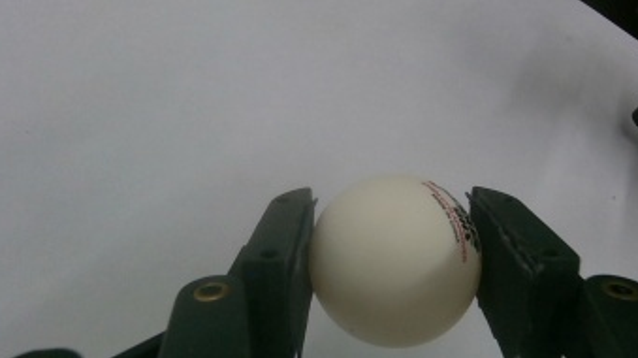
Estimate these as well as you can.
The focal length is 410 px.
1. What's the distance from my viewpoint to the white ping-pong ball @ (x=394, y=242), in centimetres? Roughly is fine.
7 centimetres
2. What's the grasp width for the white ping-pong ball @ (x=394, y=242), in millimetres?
34 millimetres
